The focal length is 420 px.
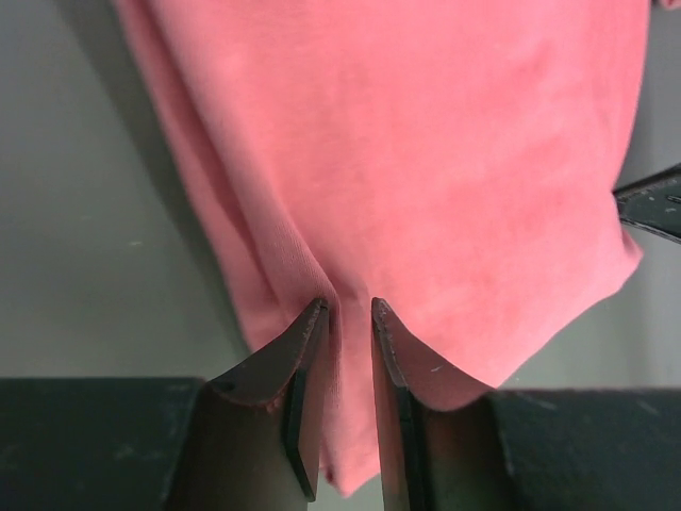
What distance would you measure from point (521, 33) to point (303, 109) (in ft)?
0.39

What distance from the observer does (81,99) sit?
0.12 meters

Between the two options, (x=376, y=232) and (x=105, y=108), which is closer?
(x=105, y=108)

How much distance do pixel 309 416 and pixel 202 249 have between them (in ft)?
0.28

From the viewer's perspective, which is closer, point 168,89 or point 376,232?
point 168,89

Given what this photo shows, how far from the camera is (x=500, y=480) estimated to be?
3.0cm

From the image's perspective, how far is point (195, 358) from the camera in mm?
149

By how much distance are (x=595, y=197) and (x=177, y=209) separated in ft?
0.75

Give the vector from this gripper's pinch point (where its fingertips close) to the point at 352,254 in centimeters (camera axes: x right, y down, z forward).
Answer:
(0.2, -2.0, 0.5)

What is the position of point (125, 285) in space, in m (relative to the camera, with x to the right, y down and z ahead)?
(-0.071, 0.010, 0.134)

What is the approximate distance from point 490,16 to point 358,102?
0.08 meters

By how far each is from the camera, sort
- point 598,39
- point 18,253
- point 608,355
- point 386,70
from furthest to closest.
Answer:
point 608,355 → point 598,39 → point 386,70 → point 18,253

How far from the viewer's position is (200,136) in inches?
4.97

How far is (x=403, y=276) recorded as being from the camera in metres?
0.17

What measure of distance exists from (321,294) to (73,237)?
0.258 feet

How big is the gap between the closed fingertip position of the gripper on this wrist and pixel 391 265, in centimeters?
2.7

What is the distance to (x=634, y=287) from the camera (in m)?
0.33

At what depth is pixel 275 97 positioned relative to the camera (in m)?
0.13

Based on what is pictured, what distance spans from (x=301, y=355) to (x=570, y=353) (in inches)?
10.45

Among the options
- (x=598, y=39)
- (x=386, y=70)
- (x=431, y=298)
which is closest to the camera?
(x=386, y=70)

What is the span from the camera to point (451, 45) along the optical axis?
16.7cm

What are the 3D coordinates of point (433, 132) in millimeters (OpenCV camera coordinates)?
(36, -50, 169)

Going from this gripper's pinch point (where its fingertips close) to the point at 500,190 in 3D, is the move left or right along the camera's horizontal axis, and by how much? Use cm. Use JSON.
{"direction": "right", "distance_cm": 7.2}

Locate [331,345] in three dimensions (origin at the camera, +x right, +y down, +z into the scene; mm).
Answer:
(-5, 32, 151)

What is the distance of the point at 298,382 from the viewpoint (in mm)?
79

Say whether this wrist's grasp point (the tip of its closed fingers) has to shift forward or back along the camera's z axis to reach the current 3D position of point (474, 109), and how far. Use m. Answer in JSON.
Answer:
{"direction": "forward", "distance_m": 0.030}

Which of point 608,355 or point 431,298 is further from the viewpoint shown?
point 608,355
